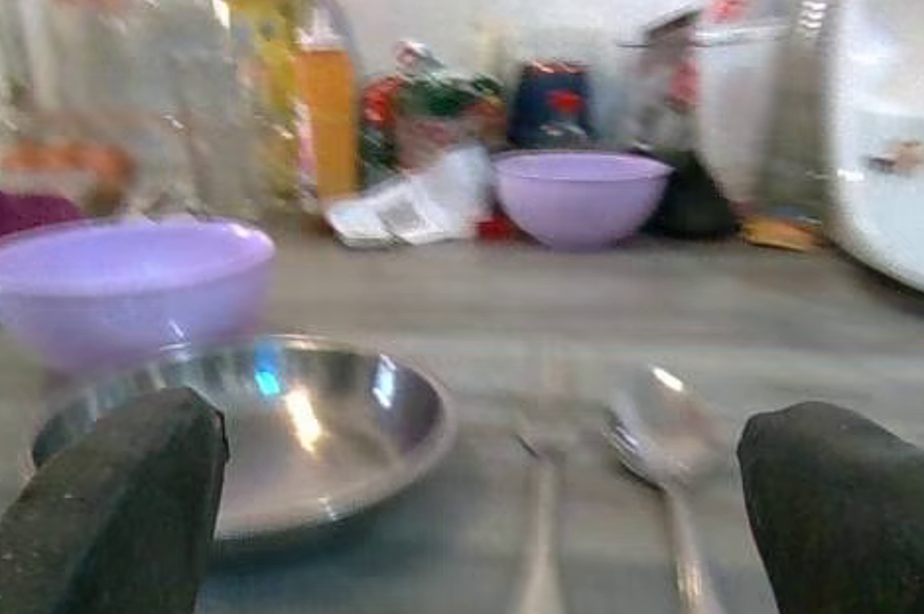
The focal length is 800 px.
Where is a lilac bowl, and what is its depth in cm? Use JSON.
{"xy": [554, 191], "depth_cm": 61.7}
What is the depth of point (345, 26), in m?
0.84
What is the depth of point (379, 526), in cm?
28.4
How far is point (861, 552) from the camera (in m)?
0.07
